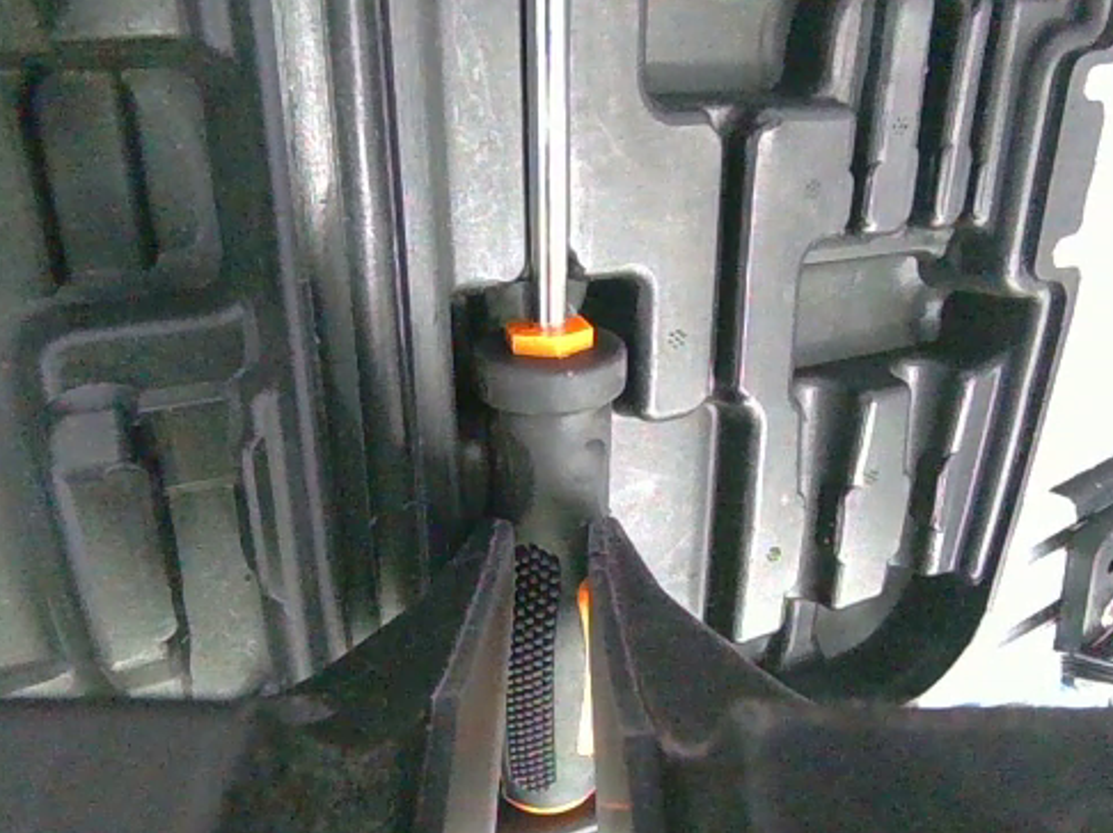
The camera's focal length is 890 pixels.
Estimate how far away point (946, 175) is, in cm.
16.9
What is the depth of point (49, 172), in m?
0.110
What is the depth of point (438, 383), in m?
0.126
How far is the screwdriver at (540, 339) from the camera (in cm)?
13.6
